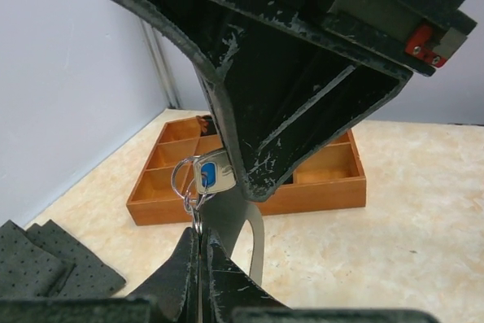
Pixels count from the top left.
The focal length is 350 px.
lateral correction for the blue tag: right by 0.3 centimeters
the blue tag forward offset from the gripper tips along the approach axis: 2.4 centimeters
